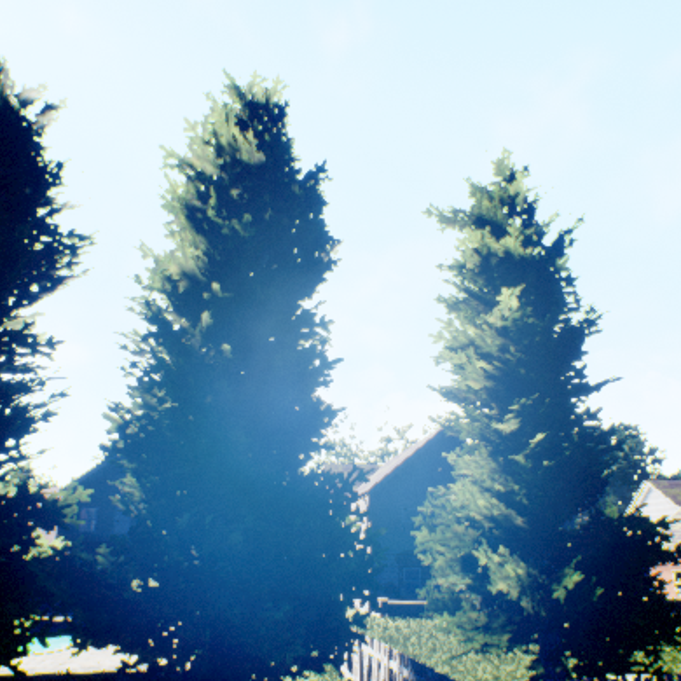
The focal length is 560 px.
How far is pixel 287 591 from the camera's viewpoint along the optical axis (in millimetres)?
7425

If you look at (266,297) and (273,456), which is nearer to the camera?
(273,456)

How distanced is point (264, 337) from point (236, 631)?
466cm

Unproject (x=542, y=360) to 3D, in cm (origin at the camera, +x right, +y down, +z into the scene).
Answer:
(420, 45, 1164)

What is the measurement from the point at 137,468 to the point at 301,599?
3.21 meters

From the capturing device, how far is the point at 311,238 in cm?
1019

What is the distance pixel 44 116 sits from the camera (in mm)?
11975

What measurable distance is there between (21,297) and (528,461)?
34.0 ft

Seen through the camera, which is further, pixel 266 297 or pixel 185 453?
pixel 266 297

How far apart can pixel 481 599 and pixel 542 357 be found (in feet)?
18.3

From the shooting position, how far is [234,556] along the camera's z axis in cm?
797

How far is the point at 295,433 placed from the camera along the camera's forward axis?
903 centimetres

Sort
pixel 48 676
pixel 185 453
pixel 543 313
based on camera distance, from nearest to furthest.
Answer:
1. pixel 185 453
2. pixel 48 676
3. pixel 543 313

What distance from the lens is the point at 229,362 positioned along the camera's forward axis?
27.3ft

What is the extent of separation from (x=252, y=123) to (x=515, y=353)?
729 centimetres

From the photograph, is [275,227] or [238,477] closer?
[238,477]

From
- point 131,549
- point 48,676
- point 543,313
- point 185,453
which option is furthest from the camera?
point 543,313

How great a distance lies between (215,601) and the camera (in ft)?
23.5

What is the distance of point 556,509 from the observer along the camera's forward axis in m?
11.7

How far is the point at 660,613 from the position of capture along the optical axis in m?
10.8

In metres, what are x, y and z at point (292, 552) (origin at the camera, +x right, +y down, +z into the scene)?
(-0.65, 2.91, 7.43)

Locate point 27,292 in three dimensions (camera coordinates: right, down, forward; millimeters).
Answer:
(-6157, -907, 11041)

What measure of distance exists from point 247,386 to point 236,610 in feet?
10.5
